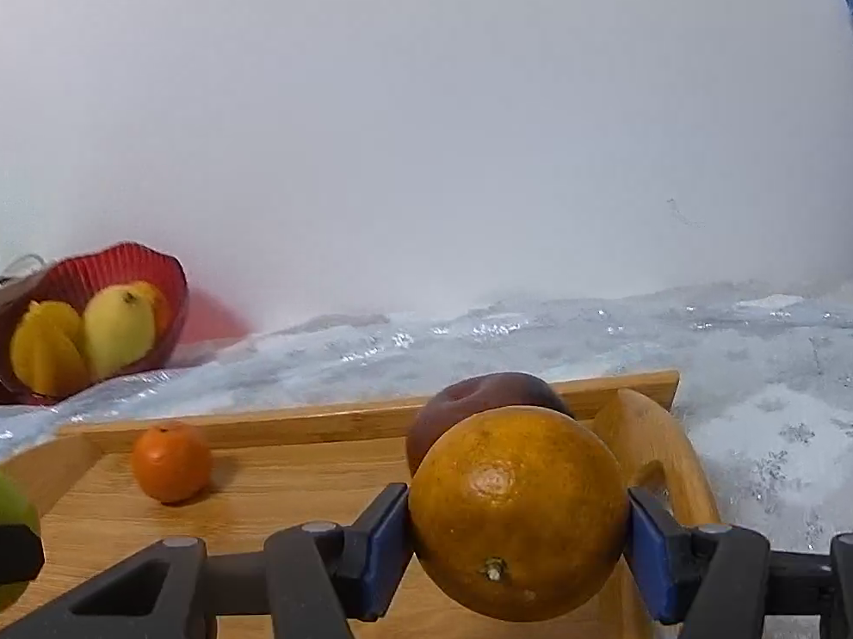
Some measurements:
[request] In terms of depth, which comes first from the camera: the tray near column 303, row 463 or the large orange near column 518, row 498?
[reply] the large orange
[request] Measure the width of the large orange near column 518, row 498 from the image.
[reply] 4.3 cm
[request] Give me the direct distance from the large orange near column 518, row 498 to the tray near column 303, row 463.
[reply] 21.8 cm
